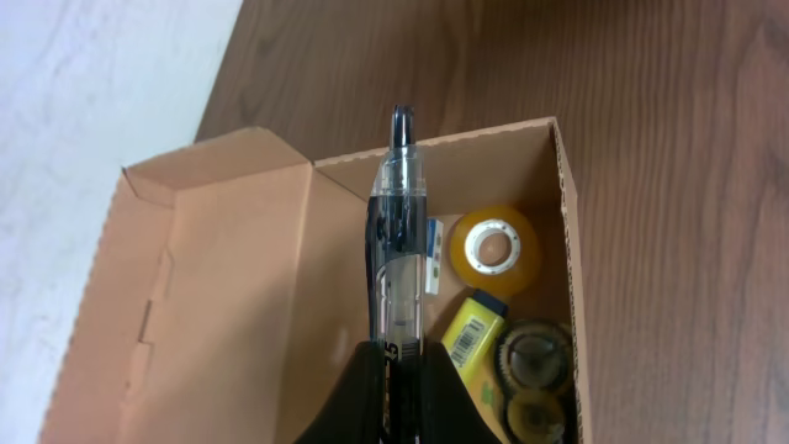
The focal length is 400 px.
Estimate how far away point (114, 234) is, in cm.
25.9
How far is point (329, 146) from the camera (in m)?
0.373
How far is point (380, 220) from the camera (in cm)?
9.2
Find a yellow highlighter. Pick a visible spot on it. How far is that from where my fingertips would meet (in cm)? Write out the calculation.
Where the fingertips would meet: at (394, 363), depth ≈ 9.5 cm
Yellow highlighter: at (477, 322), depth ≈ 22.3 cm
Forward = object depth − fingertip depth = 22.3 − 9.5 = 12.8 cm
Right of the fingertips ≈ 4.5 cm
Down from the fingertips ≈ 2.2 cm
Straight-line distance = √(forward² + right² + down²) = √(12.8² + 4.5² + 2.2²) = 13.7 cm
